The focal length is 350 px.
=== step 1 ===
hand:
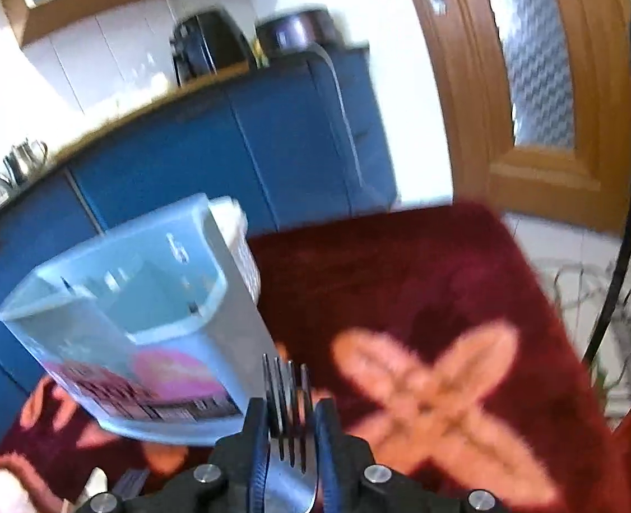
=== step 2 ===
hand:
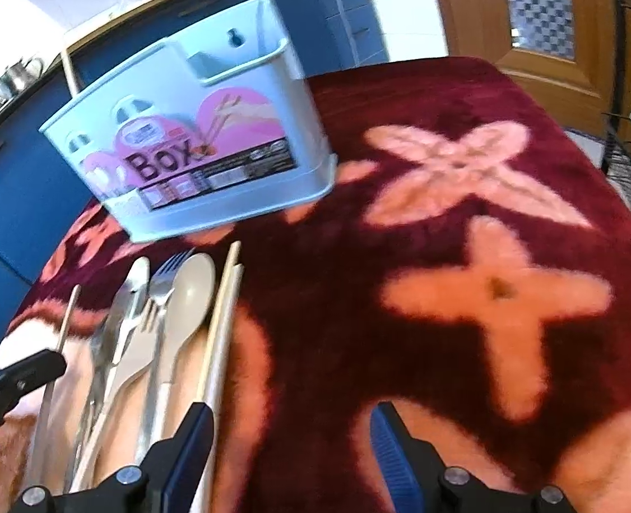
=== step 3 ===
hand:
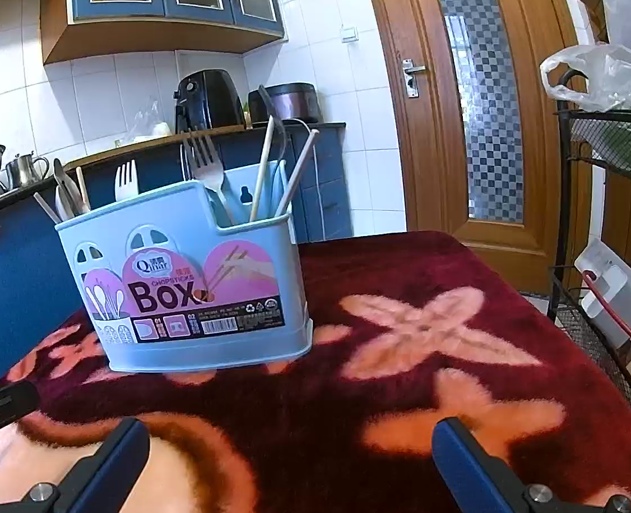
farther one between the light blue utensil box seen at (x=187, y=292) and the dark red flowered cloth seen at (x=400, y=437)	The light blue utensil box
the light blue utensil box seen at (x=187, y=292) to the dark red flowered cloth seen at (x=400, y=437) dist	16.9 centimetres
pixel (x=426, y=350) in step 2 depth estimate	13.2 centimetres
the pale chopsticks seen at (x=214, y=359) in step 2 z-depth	15.5 centimetres
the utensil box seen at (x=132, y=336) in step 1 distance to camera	15.5 centimetres
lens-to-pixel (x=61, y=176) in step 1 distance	57.1 centimetres
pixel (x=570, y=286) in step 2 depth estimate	12.9 centimetres
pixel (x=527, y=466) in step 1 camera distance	13.4 centimetres
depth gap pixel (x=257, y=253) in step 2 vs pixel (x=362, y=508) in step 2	11.1 centimetres
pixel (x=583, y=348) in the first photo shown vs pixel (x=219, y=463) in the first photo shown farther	Pixel (x=583, y=348) in the first photo shown
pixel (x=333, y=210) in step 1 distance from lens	129.5 centimetres
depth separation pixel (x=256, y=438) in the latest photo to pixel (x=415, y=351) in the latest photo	6.9 centimetres
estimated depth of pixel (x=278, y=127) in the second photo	20.1 centimetres
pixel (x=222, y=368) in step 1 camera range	16.9 centimetres
